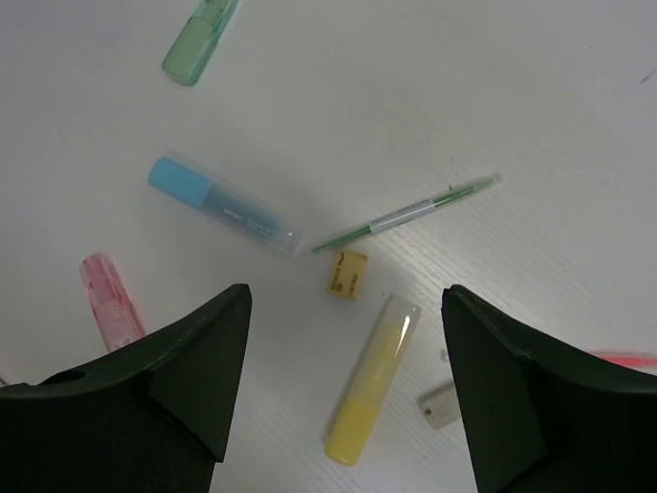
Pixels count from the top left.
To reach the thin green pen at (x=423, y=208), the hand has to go right.
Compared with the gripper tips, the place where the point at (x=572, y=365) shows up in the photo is lower.
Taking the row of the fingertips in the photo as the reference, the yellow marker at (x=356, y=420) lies below it.
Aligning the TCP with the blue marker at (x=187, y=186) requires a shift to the left.
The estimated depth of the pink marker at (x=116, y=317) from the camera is 12.4 inches.
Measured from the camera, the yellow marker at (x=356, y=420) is 11.6 inches away.
